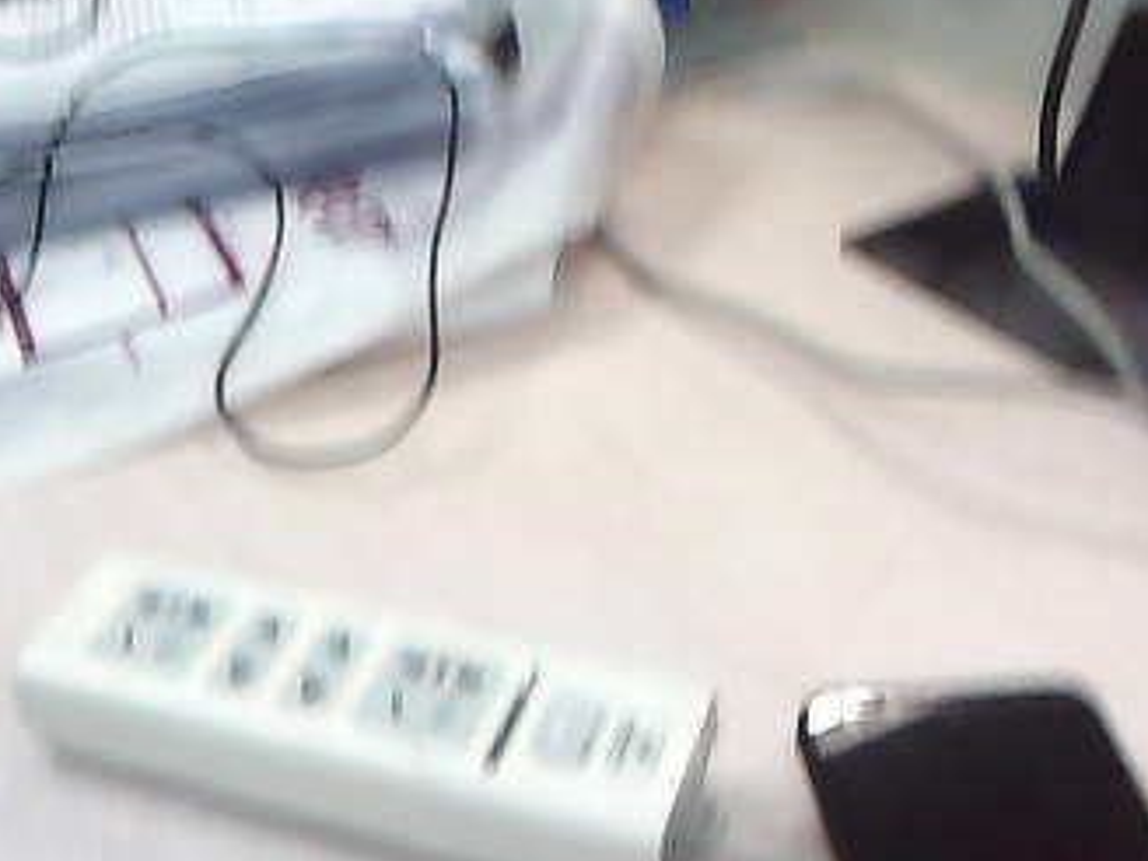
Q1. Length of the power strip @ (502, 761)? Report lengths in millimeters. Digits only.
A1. 198

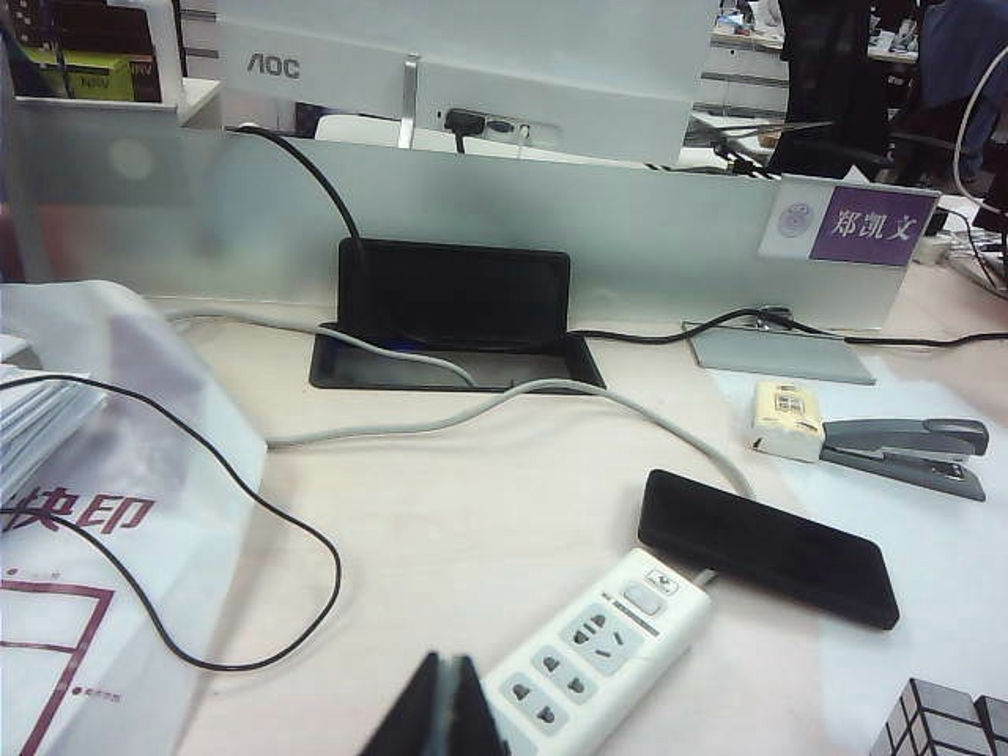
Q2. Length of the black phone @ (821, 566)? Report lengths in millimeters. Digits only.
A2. 168

